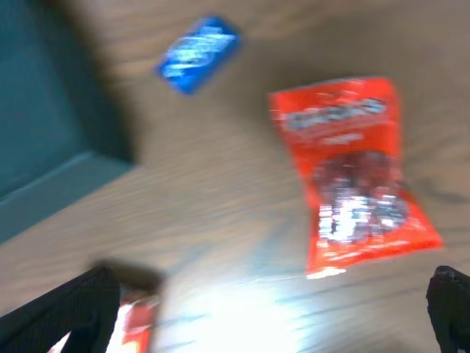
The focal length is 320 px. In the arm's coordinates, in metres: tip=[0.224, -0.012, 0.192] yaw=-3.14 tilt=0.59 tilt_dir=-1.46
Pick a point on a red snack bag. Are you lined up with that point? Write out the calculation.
Red snack bag: pixel (353, 176)
Where the gripper would land: (287, 247)
Error right in the picture: about 0.055 m
Error up in the picture: about 0.060 m
Picture right, in the arm's axes = (cos(yaw), sin(yaw)) = (cos(-3.14), sin(-3.14)) = (-1.000, -0.002)
Picture up, in the arm's axes = (-sin(yaw), cos(yaw)) = (0.002, -1.000)
Move = error right * picture right + error up * picture up = 0.055 * (-1.000, -0.002) + 0.060 * (0.002, -1.000) = (-0.055, -0.060) m
New position = tip + move = (0.224, -0.012) + (-0.055, -0.060) = (0.169, -0.072) m
Distance to move = sqrt((-0.055)^2 + (-0.060)^2) = 0.081 m
Lined up (within 0.02 m)? 0.081 >= 0.02, so no
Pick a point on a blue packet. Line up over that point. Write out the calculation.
Blue packet: pixel (198, 53)
Where the gripper would land: (287, 247)
Error right in the picture: about -0.084 m
Error up in the picture: about 0.179 m
Picture right, in the arm's axes = (cos(yaw), sin(yaw)) = (cos(-3.14), sin(-3.14)) = (-1.000, -0.002)
Picture up, in the arm's axes = (-sin(yaw), cos(yaw)) = (0.002, -1.000)
Move = error right * picture right + error up * picture up = -0.084 * (-1.000, -0.002) + 0.179 * (0.002, -1.000) = (0.084, -0.179) m
New position = tip + move = (0.224, -0.012) + (0.084, -0.179) = (0.308, -0.191) m
Distance to move = sqrt(0.084^2 + (-0.179)^2) = 0.198 m
Lined up before the move (within 0.02 m)? 0.198 >= 0.02, so no
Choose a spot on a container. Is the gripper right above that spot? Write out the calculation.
Container: pixel (21, 147)
Where the gripper would land: (287, 247)
Error right in the picture: about -0.275 m
Error up in the picture: about 0.096 m
Picture right, in the arm's axes = (cos(yaw), sin(yaw)) = (cos(-3.14), sin(-3.14)) = (-1.000, -0.002)
Picture up, in the arm's axes = (-sin(yaw), cos(yaw)) = (0.002, -1.000)
Move = error right * picture right + error up * picture up = -0.275 * (-1.000, -0.002) + 0.096 * (0.002, -1.000) = (0.275, -0.095) m
New position = tip + move = (0.224, -0.012) + (0.275, -0.095) = (0.499, -0.107) m
Distance to move = sqrt(0.275^2 + (-0.095)^2) = 0.291 m
Lined up (within 0.02 m)? 0.291 >= 0.02, so no
